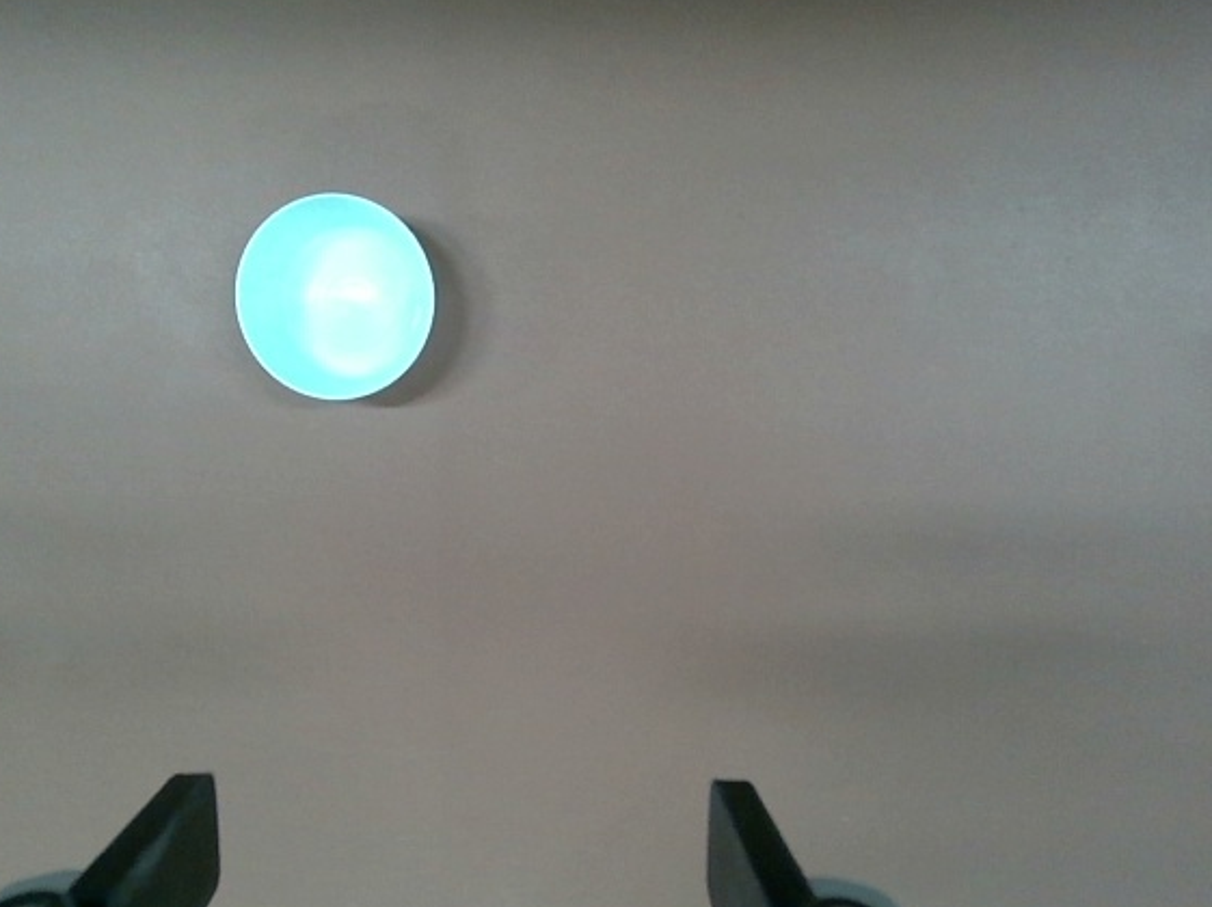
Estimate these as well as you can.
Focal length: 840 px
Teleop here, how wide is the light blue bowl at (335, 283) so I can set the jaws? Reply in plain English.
Looks like 4.6 in.
